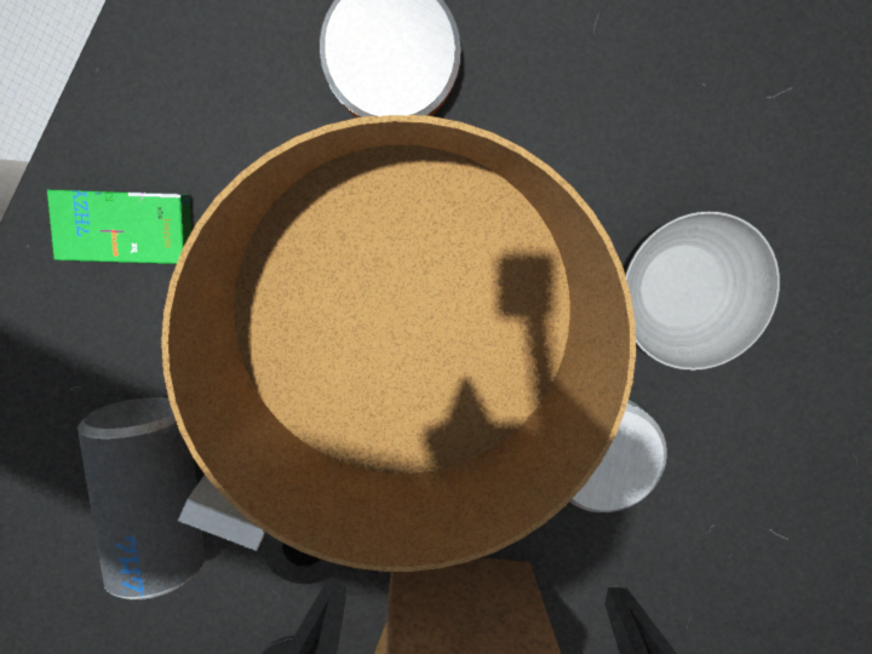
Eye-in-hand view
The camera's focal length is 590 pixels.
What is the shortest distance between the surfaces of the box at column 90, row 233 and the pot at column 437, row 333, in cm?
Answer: 3cm
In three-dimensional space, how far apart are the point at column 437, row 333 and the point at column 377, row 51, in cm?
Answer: 19cm
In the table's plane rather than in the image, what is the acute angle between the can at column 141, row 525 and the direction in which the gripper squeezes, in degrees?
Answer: 87°
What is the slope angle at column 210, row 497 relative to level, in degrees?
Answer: 90°
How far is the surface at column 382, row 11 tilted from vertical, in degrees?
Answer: 90°
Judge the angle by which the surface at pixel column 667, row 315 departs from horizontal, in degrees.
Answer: 0°
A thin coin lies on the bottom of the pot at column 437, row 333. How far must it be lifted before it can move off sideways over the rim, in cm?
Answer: 11cm
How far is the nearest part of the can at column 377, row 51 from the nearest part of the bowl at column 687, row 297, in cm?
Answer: 16cm
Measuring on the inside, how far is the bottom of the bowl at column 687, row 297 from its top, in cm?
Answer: 3cm
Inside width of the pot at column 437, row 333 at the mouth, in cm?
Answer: 24cm
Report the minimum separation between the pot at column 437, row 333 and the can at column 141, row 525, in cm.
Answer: 4cm
